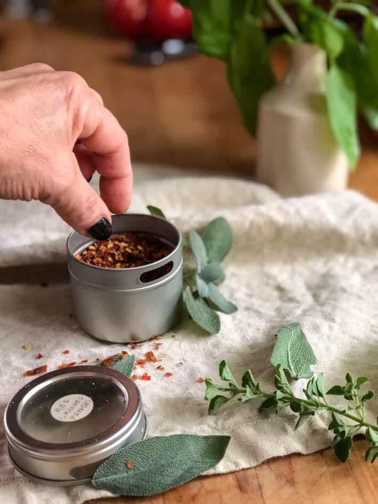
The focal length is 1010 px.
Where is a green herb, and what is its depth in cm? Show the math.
Position in the image: (159, 464)
Endpoints: (92, 482), (227, 445)
Span in the image = sqrt((227 - 92)^2 + (482 - 445)^2) = 140 px
True span: about 6.2 cm
Distance from the camera = focal length * true span / span in the image = 1010 * 6.2 / 140 = 44.7 cm
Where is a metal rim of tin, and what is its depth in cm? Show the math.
Position in the image: (76, 447)
Endpoints: (8, 445), (140, 400)
Span in the image = sqrt((140 - 8)^2 + (445 - 400)^2) = 139 px
True span: about 6.2 cm
Distance from the camera = focal length * true span / span in the image = 1010 * 6.2 / 139 = 45.1 cm
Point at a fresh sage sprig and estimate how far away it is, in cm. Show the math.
Position in the image: (206, 273)
Endpoints: (207, 224), (211, 333)
Span in the image = sqrt((211 - 207)^2 + (333 - 224)^2) = 109 px
True span: about 6.1 cm
Distance from the camera = focal length * true span / span in the image = 1010 * 6.1 / 109 = 56.5 cm
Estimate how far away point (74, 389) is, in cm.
47.1
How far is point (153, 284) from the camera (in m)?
0.511
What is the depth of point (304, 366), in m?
0.490
